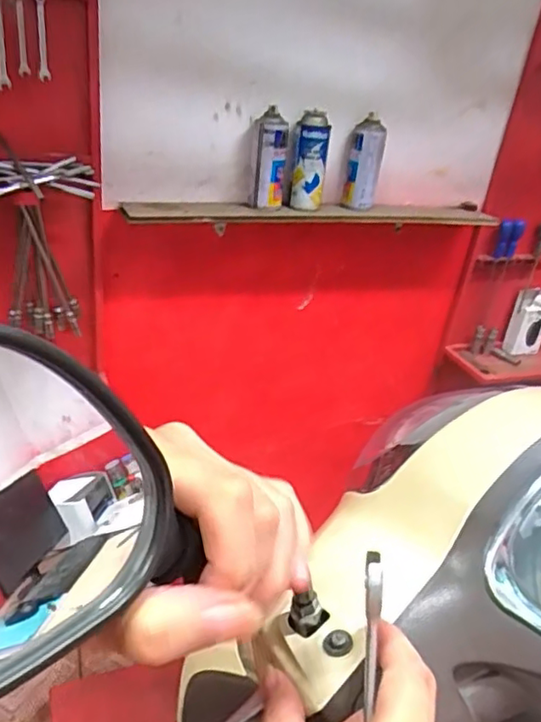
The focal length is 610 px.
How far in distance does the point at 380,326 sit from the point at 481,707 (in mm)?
1164

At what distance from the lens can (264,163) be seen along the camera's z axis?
1071 mm

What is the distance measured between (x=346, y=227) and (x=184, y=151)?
0.347 meters

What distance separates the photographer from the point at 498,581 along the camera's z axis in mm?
320

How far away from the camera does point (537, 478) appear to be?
1.111ft

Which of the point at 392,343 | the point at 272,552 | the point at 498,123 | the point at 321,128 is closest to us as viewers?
the point at 272,552

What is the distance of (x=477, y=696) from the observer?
0.310 meters

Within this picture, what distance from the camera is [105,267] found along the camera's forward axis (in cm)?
114.2

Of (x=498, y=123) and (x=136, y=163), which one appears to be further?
(x=498, y=123)

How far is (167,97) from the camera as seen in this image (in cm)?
105.7

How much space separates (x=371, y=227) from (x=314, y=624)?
1.033m

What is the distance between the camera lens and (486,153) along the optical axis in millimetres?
1350

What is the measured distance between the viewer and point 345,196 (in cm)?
120.5

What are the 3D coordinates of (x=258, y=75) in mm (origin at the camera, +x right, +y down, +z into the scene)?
(-21, -475, 1008)

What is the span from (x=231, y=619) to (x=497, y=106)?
1.365 metres

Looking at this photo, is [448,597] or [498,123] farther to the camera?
[498,123]

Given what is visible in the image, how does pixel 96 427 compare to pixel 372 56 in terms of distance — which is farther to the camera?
pixel 372 56

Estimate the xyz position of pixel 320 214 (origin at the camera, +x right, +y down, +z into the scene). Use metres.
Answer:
(0.096, -0.283, 1.171)

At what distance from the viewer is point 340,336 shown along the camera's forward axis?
1.434m

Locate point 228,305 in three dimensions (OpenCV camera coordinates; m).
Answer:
(-0.091, -0.120, 1.307)

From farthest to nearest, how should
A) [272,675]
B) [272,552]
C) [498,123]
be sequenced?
1. [498,123]
2. [272,675]
3. [272,552]

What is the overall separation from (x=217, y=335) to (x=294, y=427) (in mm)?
347

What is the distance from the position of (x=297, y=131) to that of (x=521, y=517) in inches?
33.75
